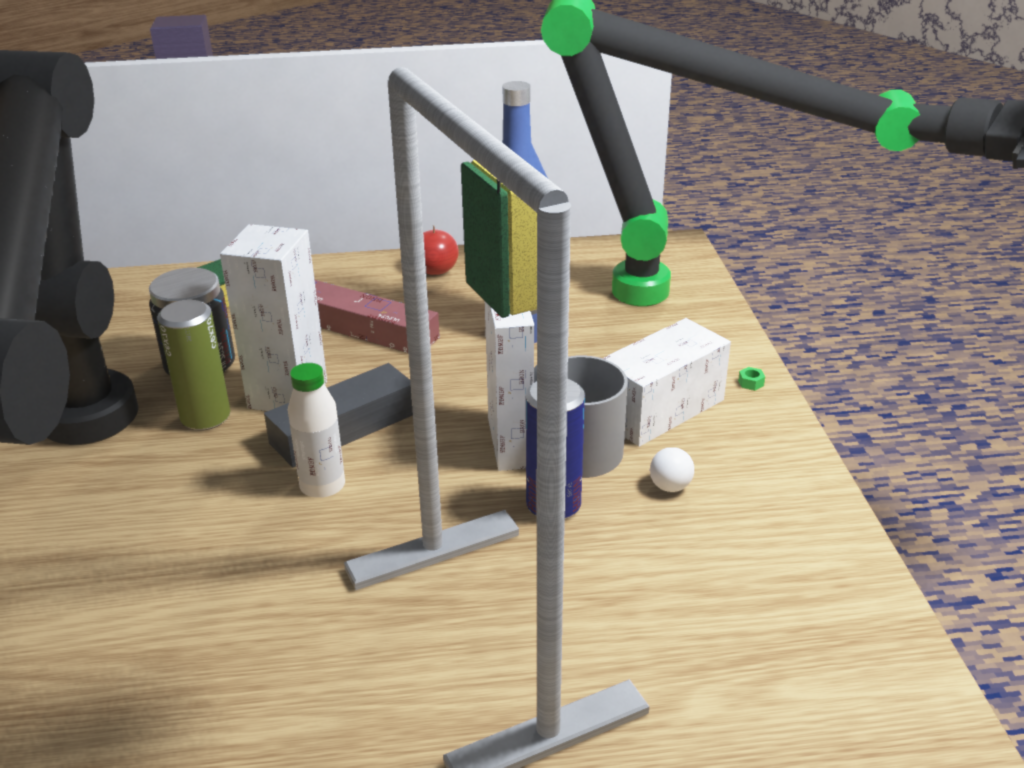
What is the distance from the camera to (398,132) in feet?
2.515

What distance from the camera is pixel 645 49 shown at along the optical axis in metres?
1.224

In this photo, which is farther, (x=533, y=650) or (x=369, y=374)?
(x=369, y=374)

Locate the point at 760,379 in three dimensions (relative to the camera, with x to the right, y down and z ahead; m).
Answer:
(0.274, -0.005, 1.208)

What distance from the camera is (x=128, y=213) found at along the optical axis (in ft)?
5.605

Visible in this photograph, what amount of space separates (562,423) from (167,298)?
2.199ft

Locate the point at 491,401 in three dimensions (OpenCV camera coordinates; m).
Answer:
(-0.021, 0.018, 1.113)

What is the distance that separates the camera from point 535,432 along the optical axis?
0.982 meters

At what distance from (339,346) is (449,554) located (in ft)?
1.300

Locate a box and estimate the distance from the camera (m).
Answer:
[272,310], 1.112 m

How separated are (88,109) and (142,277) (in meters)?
0.419

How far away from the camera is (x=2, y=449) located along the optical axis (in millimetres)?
1139

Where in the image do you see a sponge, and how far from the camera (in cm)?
(498, 243), 66.6 cm

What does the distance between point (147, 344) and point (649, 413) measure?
2.008 ft

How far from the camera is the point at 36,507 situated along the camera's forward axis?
3.484 feet

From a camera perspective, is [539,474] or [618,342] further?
[618,342]

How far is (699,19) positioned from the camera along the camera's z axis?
15.254 ft

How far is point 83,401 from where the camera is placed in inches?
44.76

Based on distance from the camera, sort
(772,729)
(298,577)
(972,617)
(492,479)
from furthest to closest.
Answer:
(972,617)
(492,479)
(298,577)
(772,729)
